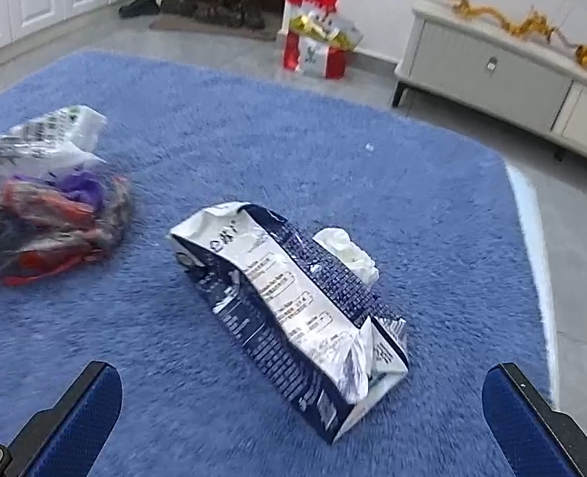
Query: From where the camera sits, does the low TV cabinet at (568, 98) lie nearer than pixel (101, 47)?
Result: yes
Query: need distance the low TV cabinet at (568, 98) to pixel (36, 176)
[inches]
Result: 64.8
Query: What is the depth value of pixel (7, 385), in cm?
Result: 17.3
